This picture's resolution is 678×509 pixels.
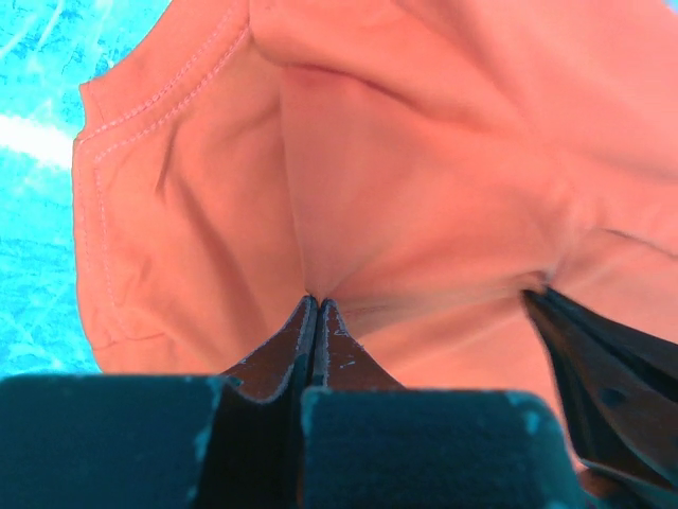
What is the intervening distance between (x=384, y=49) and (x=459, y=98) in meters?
0.041

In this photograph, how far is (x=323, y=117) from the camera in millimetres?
180

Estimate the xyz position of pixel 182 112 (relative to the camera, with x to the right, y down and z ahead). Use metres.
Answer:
(-0.065, -0.061, 0.174)

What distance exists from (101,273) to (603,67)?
26.5 centimetres

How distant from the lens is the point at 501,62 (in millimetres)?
188

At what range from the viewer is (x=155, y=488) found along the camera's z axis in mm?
29

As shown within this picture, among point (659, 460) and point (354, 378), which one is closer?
point (354, 378)

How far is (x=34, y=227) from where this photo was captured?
0.590ft

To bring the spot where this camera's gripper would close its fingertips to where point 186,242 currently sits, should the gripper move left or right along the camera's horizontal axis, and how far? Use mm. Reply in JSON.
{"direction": "left", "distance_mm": 65}

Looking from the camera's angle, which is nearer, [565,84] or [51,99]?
[51,99]

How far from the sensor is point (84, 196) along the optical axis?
17.3cm

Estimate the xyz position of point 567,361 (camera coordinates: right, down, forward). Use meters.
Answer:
(0.099, 0.045, 0.177)

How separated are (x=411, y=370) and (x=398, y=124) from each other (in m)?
0.156

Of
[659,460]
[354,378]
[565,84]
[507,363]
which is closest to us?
[354,378]

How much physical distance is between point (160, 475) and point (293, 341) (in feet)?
0.233

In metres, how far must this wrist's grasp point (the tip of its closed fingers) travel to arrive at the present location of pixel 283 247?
0.071

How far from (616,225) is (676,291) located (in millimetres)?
107

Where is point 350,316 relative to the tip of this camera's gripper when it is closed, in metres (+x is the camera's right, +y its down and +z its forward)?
(0.013, 0.013, 0.069)

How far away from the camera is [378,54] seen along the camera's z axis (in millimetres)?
176

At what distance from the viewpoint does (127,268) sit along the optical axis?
0.634ft

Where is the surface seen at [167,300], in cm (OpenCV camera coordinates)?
(-8.3, 2.1, 20.3)

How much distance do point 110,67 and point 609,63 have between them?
0.766 feet

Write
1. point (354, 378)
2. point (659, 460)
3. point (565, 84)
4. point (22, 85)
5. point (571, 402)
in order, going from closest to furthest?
point (354, 378) → point (659, 460) → point (22, 85) → point (571, 402) → point (565, 84)

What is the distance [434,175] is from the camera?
0.199 m

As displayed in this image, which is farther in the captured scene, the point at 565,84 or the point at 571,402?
the point at 565,84

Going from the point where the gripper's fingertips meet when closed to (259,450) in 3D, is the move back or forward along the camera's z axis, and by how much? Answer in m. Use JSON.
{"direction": "back", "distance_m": 0.096}

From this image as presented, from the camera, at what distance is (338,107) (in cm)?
18.0
